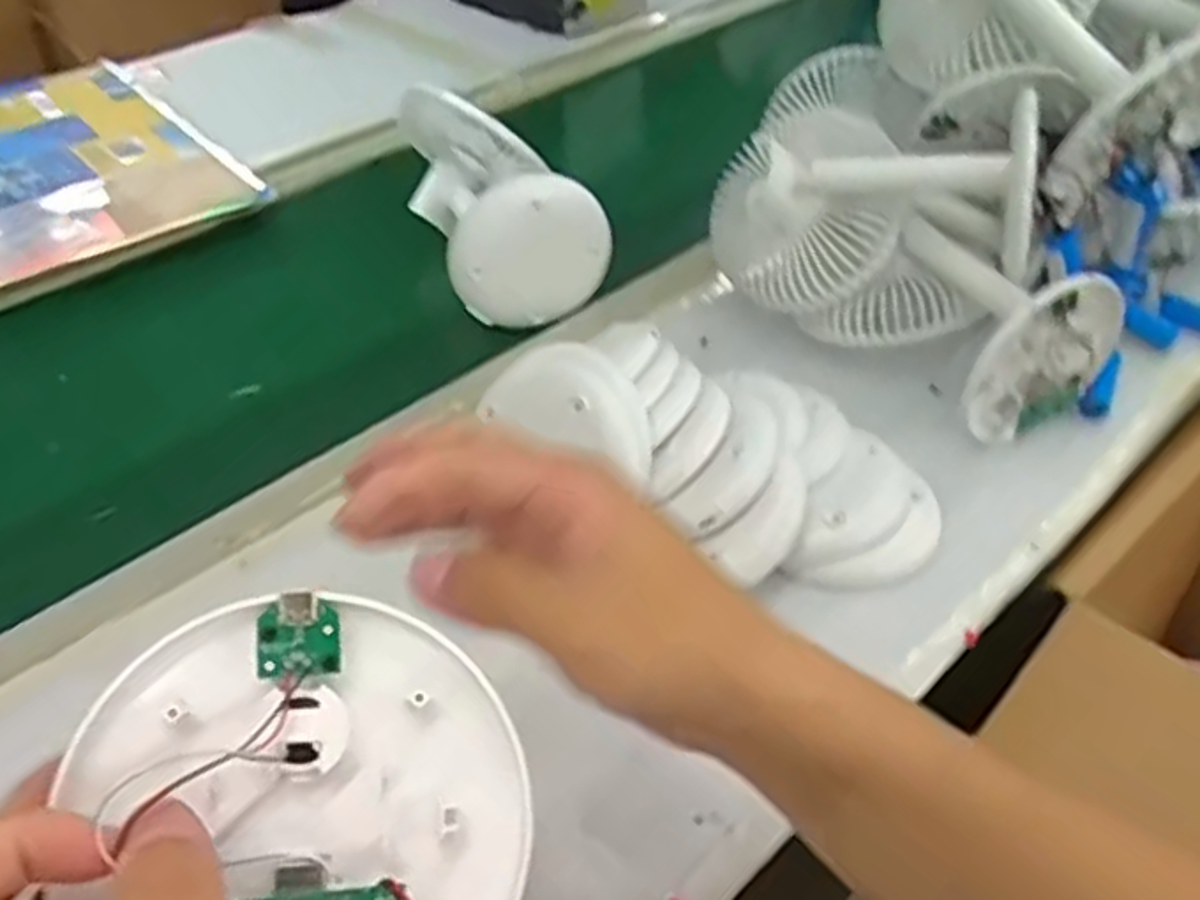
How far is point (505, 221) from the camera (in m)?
0.735
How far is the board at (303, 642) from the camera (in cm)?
26.4
